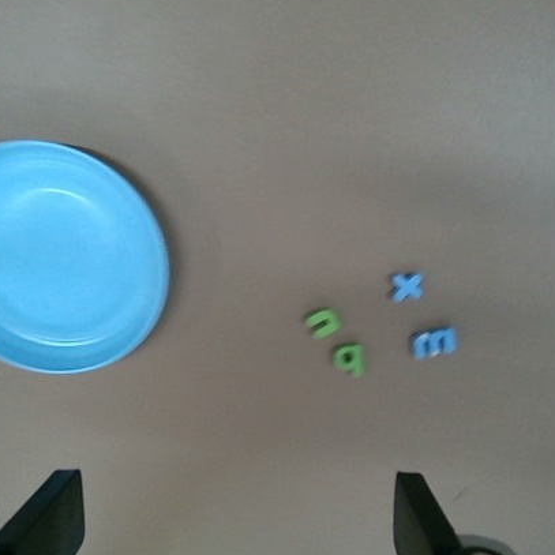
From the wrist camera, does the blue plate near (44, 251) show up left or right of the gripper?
left
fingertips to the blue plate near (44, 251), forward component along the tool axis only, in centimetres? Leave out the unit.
29.3
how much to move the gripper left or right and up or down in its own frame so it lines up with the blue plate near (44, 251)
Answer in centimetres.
left 18.4 / up 8.0
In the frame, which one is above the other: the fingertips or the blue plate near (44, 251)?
the blue plate near (44, 251)
